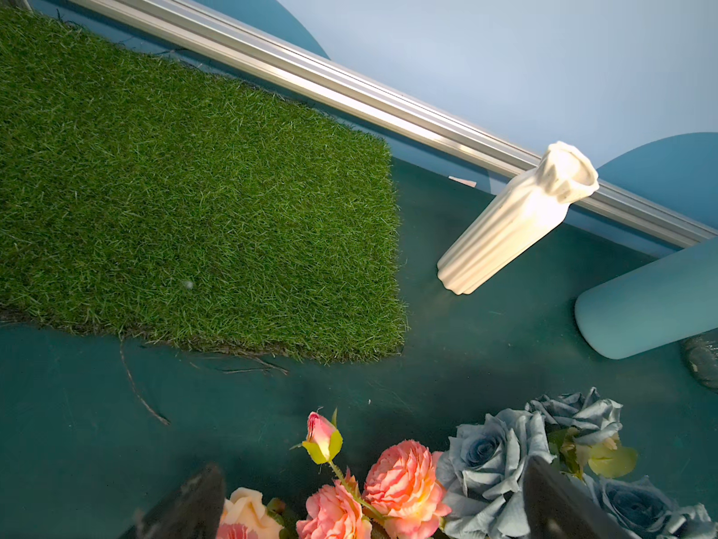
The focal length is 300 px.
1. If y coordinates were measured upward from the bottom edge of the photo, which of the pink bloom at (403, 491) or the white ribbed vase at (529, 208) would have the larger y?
the white ribbed vase
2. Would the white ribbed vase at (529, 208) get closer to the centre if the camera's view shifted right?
yes
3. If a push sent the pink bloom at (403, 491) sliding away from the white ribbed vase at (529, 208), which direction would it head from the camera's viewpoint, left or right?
left
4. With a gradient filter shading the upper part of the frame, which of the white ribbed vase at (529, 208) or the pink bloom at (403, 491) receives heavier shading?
the white ribbed vase
